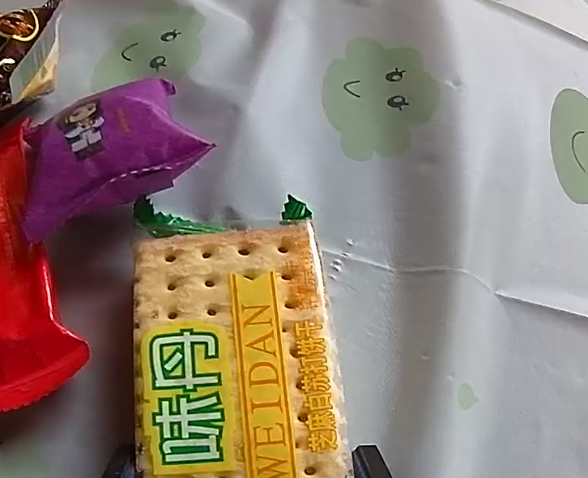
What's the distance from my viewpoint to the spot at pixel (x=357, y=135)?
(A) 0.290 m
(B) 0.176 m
(B)
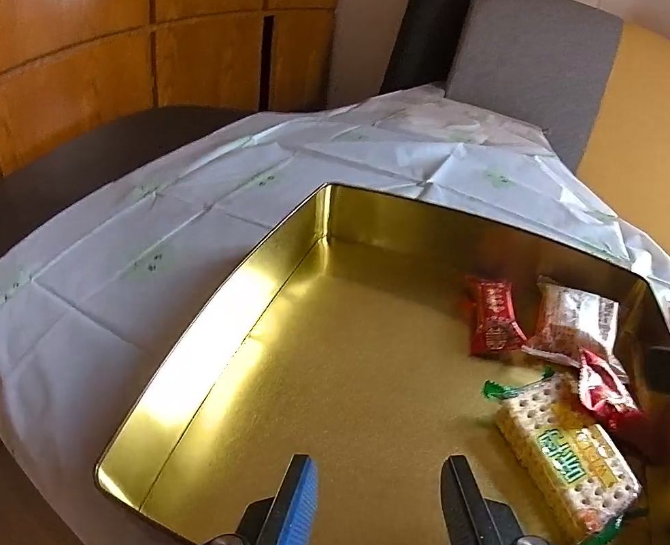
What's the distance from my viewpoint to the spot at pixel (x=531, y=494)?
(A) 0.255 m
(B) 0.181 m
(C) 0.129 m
(B)
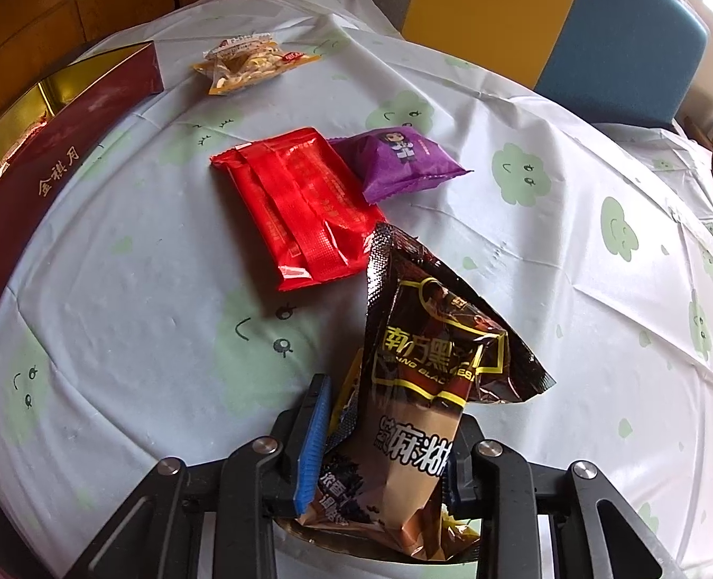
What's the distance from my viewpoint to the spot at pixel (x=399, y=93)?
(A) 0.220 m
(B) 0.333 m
(A)
